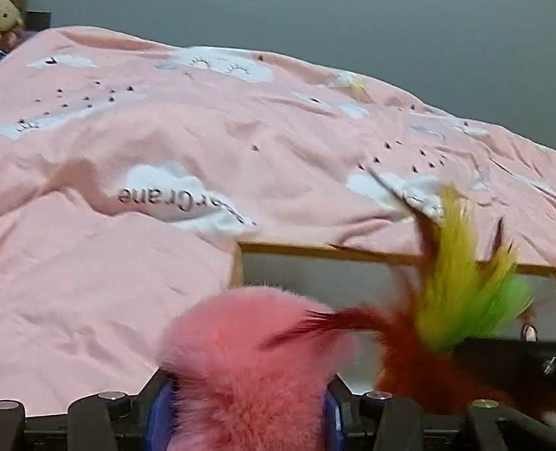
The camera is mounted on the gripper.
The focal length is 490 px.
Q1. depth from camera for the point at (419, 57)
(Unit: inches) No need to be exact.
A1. 83 inches.

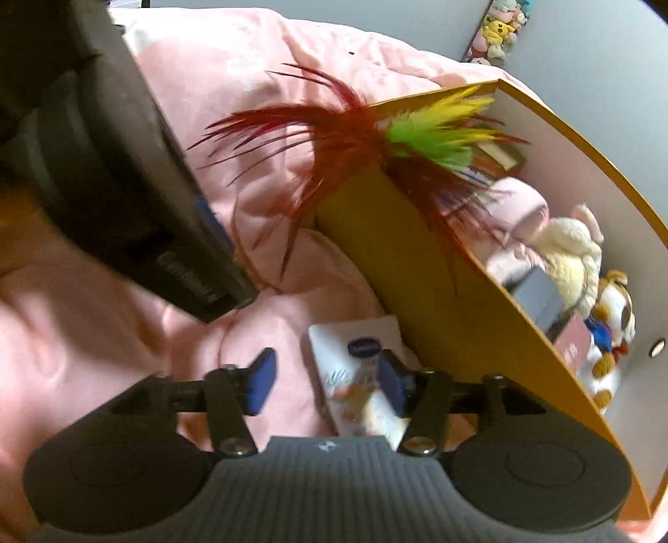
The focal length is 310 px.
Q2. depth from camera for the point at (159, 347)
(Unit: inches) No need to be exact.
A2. 6 inches.

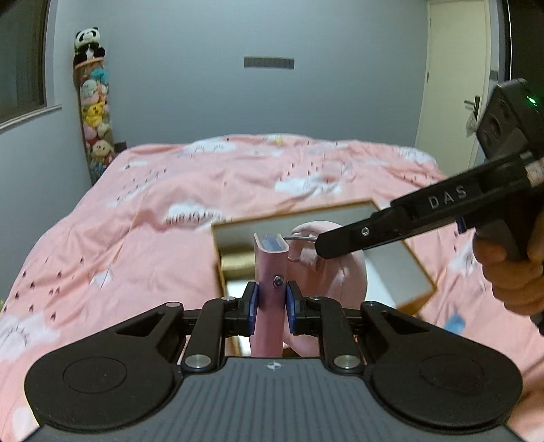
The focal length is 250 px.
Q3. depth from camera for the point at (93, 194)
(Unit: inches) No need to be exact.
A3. 28 inches.

